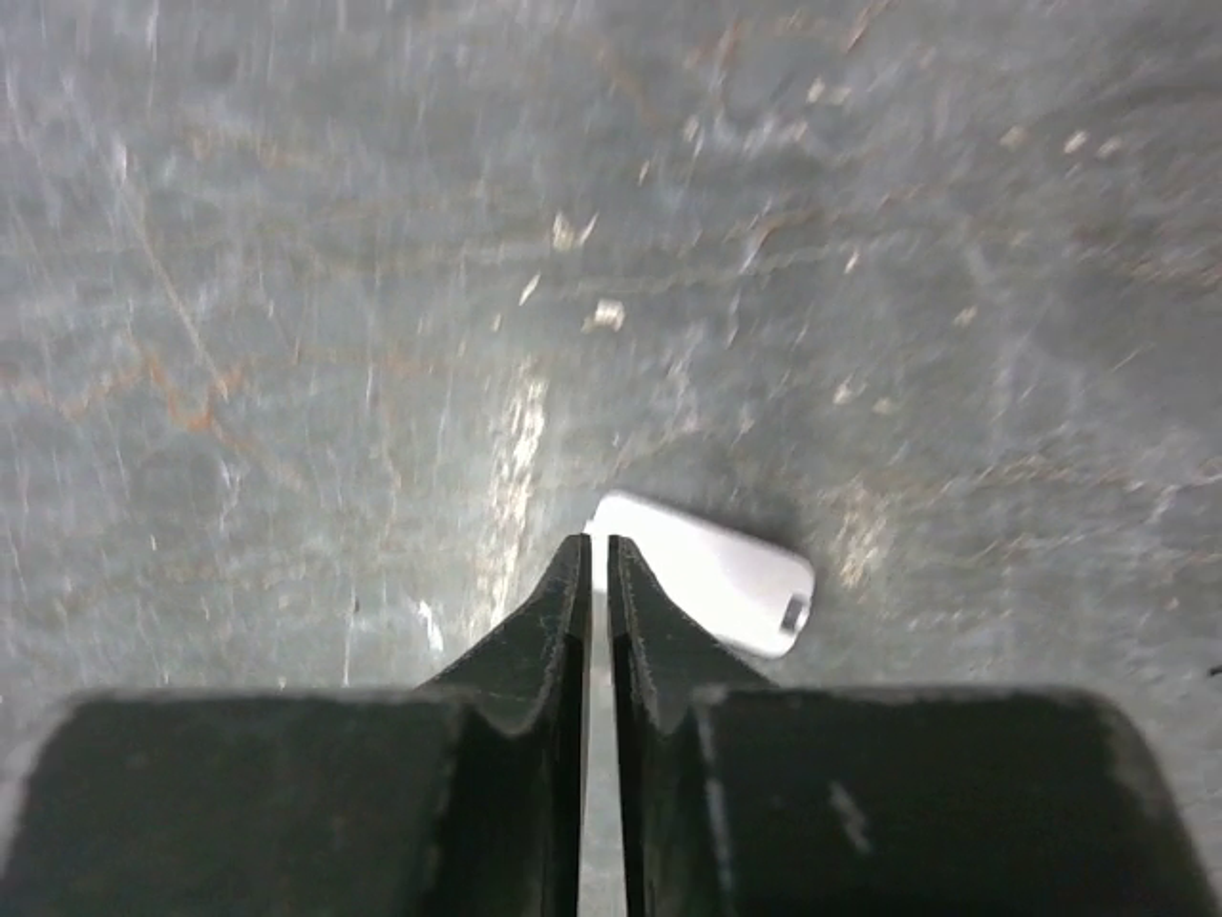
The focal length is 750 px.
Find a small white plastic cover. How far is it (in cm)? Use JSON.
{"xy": [745, 587], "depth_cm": 19.7}
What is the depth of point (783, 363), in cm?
19.2
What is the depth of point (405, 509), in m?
0.220
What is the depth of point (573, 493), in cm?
20.8
